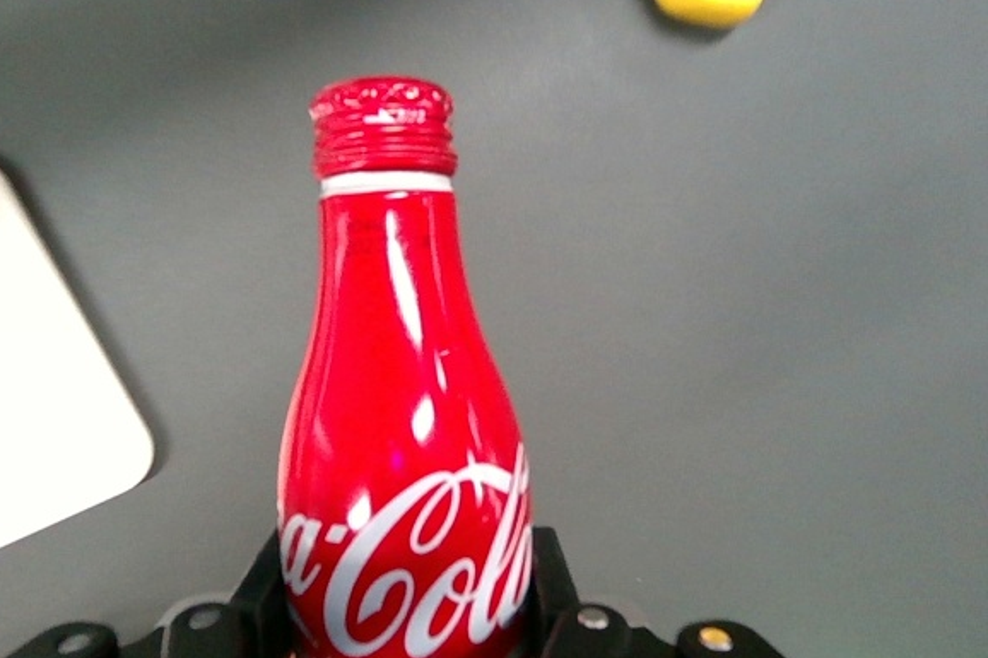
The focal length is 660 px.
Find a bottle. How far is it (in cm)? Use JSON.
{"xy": [404, 515], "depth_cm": 10.9}
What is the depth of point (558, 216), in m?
0.496
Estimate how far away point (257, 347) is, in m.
0.490
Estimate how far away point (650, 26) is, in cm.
47.8
